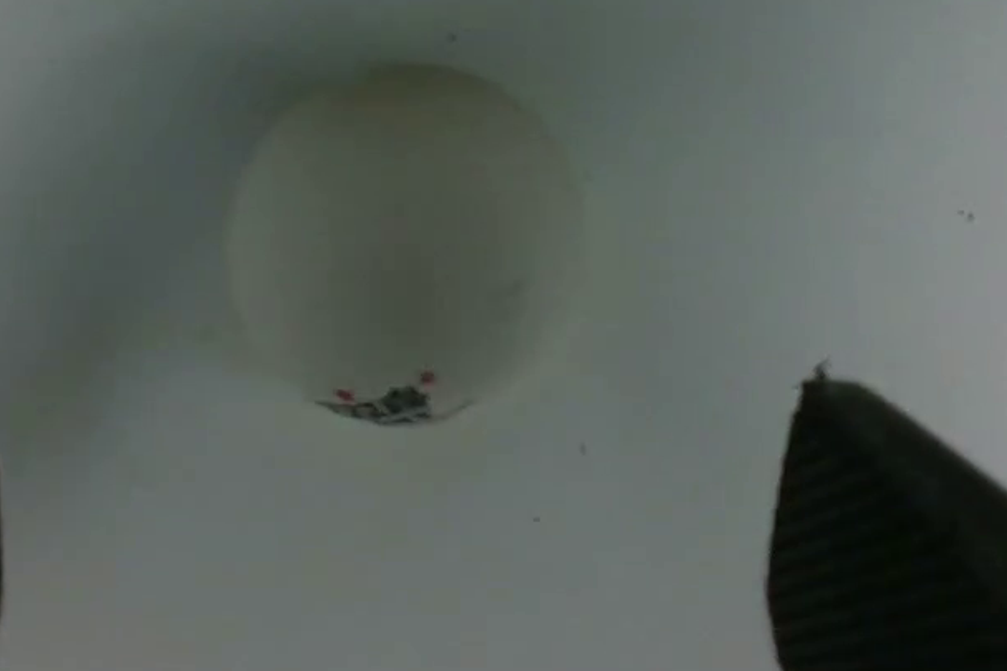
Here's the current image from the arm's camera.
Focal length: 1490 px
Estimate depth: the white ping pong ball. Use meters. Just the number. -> 0.158
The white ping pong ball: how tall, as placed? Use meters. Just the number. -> 0.032
